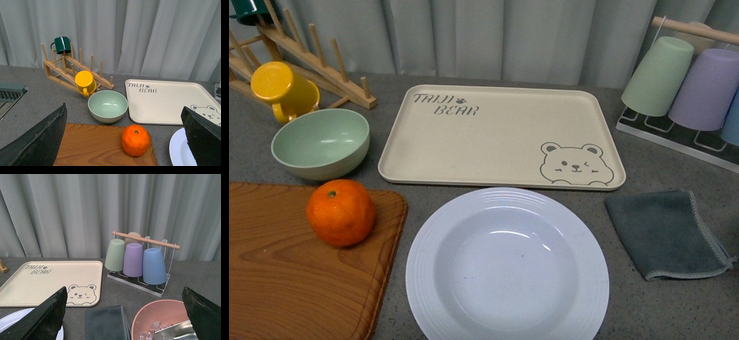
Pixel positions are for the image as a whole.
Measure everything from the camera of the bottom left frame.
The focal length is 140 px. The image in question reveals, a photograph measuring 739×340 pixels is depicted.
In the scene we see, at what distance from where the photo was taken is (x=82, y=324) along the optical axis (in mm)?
398

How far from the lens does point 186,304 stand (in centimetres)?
9.5

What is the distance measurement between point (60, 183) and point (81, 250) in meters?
0.309

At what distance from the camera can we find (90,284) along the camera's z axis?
54.7cm

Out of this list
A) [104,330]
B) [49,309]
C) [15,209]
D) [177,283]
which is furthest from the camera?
[15,209]

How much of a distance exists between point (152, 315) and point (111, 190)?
488 millimetres

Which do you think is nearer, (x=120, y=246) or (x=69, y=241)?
(x=120, y=246)

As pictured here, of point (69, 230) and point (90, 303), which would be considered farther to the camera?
point (69, 230)

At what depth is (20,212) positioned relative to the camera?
2.000 ft

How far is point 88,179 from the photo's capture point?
552 millimetres

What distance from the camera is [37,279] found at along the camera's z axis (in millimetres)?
583

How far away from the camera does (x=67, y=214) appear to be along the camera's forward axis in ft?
2.075

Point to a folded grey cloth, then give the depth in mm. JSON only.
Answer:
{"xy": [105, 324], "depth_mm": 389}

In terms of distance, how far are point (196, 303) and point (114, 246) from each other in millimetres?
421

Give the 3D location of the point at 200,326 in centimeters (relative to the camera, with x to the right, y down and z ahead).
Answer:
(5.4, 4.1, 8.2)

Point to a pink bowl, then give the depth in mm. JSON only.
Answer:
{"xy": [163, 320], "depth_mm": 362}

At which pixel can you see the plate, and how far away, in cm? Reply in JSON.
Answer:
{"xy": [12, 319], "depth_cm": 39.0}

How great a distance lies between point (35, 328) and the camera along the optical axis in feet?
0.210

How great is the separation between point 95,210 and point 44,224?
243 millimetres

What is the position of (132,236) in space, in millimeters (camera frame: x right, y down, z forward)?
(84, -78, 526)
